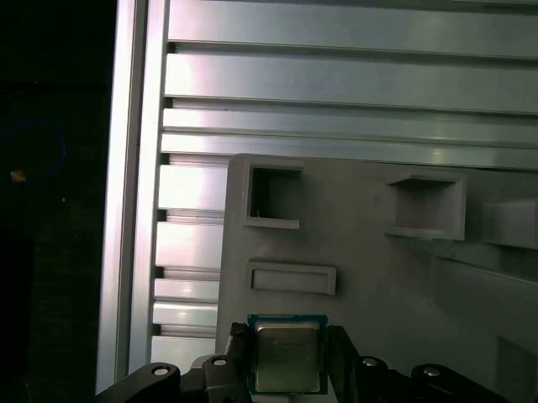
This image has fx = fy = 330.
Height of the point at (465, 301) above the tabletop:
0.044 metres
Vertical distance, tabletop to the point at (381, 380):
0.132 metres
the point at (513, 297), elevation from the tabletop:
0.081 metres
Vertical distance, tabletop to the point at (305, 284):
0.016 metres
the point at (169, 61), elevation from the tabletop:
0.000 metres
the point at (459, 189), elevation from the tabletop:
0.045 metres
